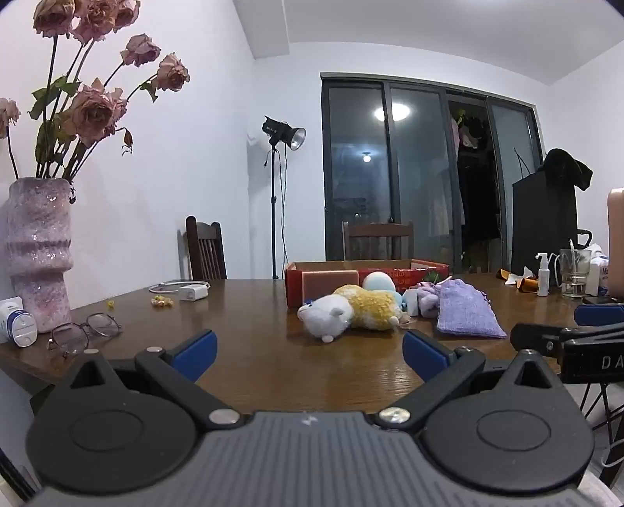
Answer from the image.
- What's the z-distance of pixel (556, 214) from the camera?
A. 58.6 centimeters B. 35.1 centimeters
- A
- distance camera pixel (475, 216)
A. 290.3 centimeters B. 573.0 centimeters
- A
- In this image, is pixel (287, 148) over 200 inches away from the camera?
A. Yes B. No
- B
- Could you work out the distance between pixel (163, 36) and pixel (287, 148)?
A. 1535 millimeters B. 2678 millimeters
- A
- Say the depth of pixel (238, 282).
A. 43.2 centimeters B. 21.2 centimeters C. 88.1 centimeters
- C
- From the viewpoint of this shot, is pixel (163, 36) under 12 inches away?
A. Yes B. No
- B
